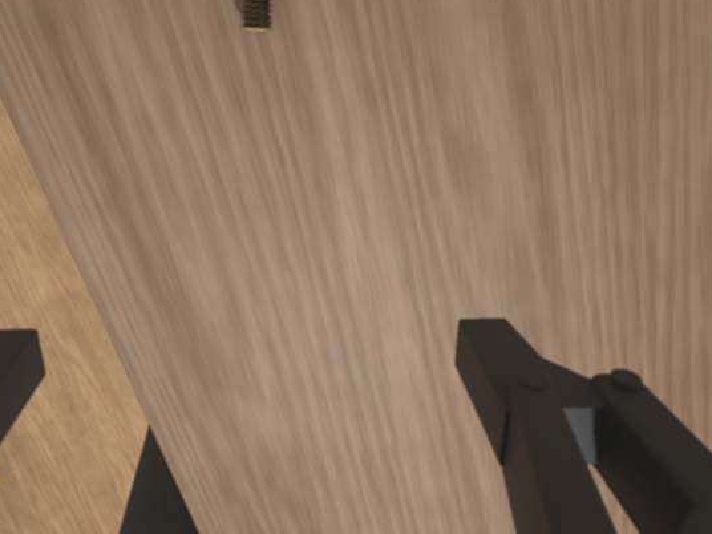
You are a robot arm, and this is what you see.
Please say distance from gripper finger tip until point (364, 488). Answer in meters.
0.43 meters
For alignment with point (579, 351), what lateral step should the arm take? Answer in meters.
right: 0.23 meters
how far left-right is point (211, 295) relative to the hand
Answer in meters.
left: 0.05 meters
Advance the TCP 0.2 meters along its approach direction: would it remain short of point (579, 351)? Return a boolean.
true
